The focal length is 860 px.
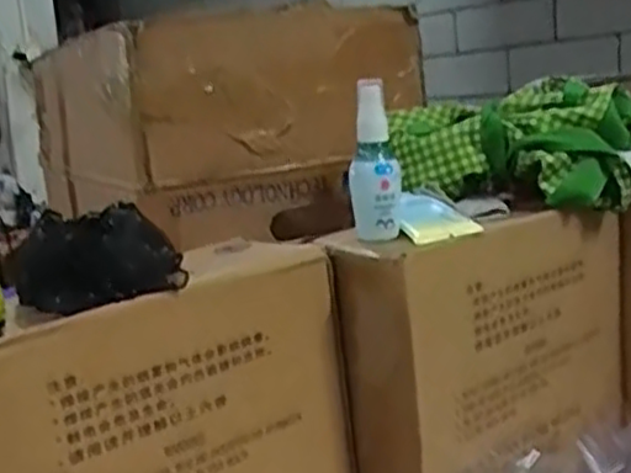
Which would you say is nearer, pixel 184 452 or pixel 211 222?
pixel 184 452

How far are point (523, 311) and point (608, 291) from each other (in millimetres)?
123

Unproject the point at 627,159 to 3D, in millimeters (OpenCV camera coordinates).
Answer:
(259, -64, 701)

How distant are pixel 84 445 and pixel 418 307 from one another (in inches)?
9.47

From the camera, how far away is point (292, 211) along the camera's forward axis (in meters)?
0.855

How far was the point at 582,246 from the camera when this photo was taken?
738 mm

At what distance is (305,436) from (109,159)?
0.566 m

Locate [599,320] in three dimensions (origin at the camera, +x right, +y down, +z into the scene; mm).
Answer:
(255, 76, 761)

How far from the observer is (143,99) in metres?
0.786

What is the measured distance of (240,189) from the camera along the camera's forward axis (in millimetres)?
826

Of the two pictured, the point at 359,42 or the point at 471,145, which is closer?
the point at 471,145

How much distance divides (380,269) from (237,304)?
0.347 feet

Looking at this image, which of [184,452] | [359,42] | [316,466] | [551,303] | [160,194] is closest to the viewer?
[184,452]

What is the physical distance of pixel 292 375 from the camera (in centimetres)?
62.0

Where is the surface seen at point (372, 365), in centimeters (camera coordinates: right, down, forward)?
(4.3, 9.7, 64.2)

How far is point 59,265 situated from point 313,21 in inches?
16.57

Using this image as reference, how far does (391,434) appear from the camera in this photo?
647mm

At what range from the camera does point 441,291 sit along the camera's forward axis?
2.031 feet

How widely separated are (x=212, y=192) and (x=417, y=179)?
199mm

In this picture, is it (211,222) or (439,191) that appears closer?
(439,191)

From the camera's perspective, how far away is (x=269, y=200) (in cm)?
84.1

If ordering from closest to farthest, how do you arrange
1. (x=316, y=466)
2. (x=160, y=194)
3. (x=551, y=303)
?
(x=316, y=466)
(x=551, y=303)
(x=160, y=194)

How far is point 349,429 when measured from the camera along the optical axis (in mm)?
663
